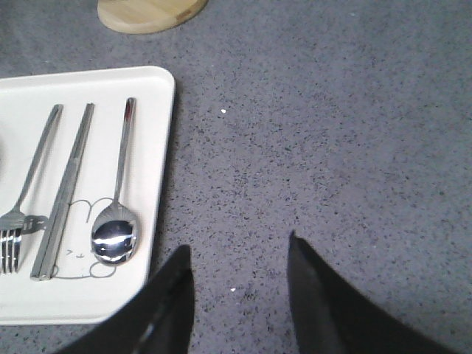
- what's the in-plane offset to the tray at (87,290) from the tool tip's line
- Left 112 millimetres, down 109 millimetres.
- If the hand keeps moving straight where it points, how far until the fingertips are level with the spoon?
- ~152 millimetres.
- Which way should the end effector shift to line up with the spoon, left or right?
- Left.
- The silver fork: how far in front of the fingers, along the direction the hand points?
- ~165 millimetres.
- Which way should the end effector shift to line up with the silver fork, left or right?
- Left.
